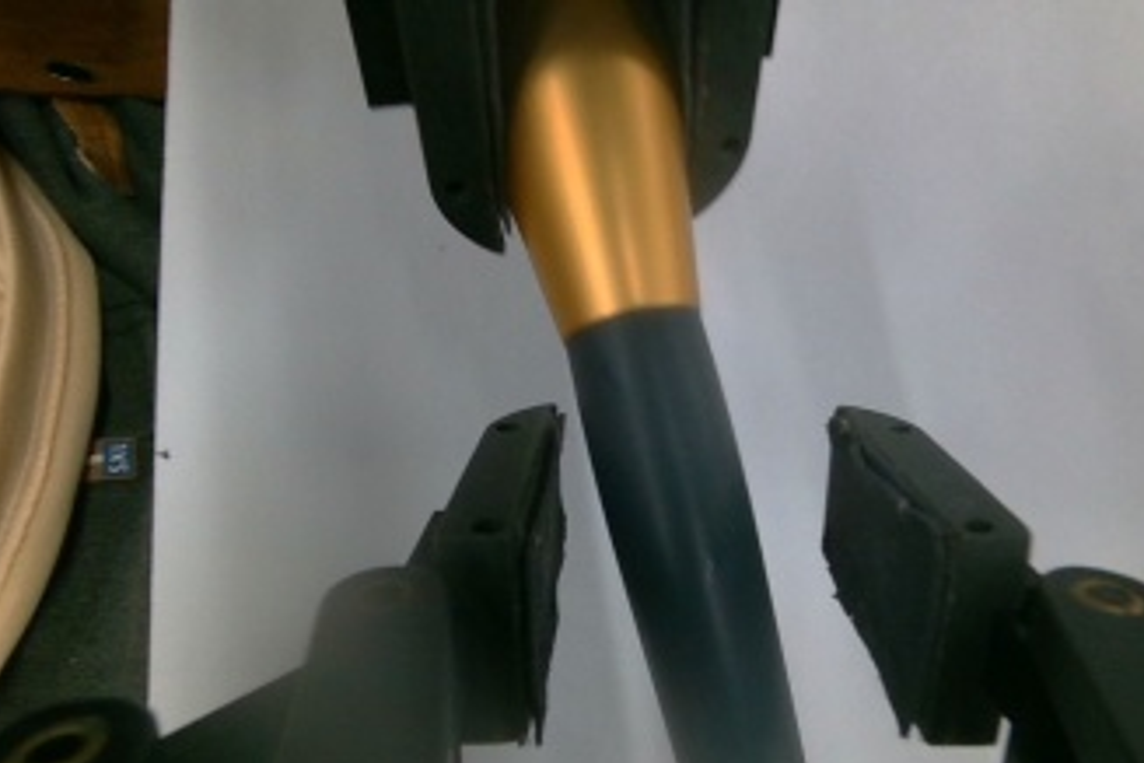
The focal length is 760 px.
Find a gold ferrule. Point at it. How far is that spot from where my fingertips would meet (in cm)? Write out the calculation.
Where the fingertips would meet: pixel (688, 463), depth ≈ 11.2 cm
Gold ferrule: pixel (596, 152), depth ≈ 8.5 cm
Ahead = object depth − fingertip depth = 8.5 − 11.2 = -2.7 cm
Right of the fingertips ≈ -1.2 cm
Down from the fingertips ≈ -3.6 cm
Straight-line distance = √(ahead² + right² + down²) = √((-2.7)² + (-1.2)² + (-3.6)²) = 4.7 cm
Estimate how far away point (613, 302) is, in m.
0.08
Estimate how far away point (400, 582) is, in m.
0.07
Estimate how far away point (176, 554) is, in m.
0.17
